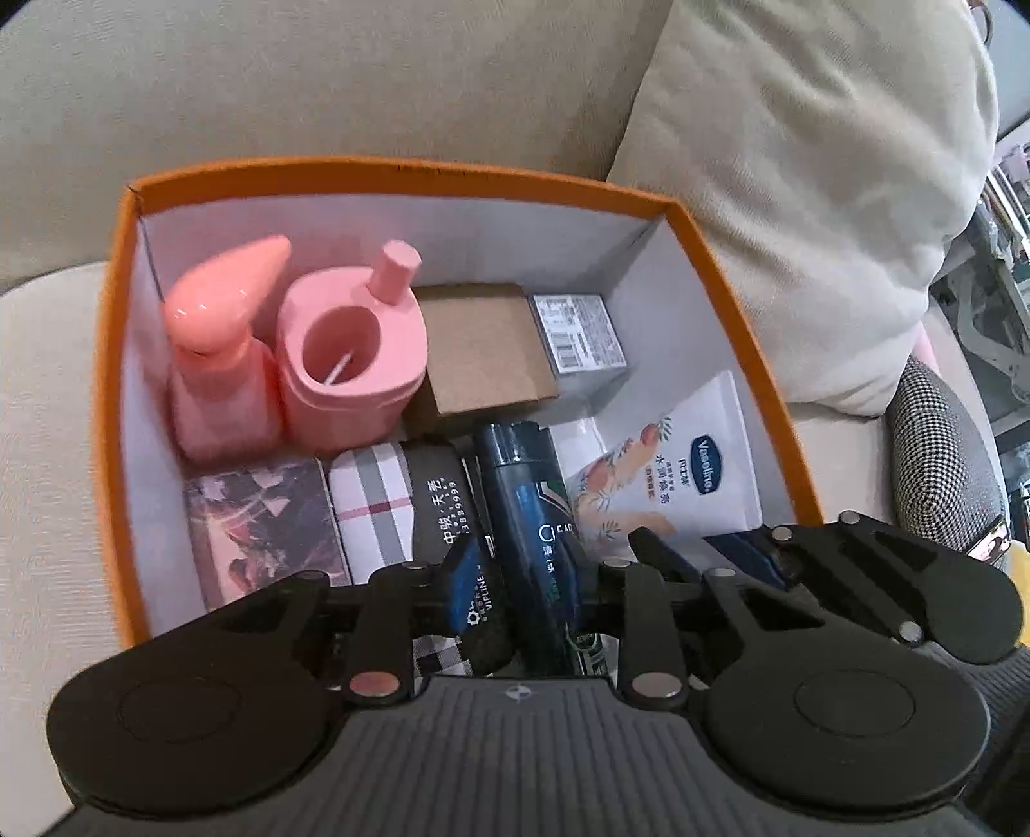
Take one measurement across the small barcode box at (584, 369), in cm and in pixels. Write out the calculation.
Physical size ≈ 6.0 cm
Edges: (573, 294), (591, 412)
Size in the image = √((591 - 573)² + (412 - 294)²) = 119 px
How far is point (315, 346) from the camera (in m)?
0.14
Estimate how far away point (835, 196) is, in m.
0.22
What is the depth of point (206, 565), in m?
0.13
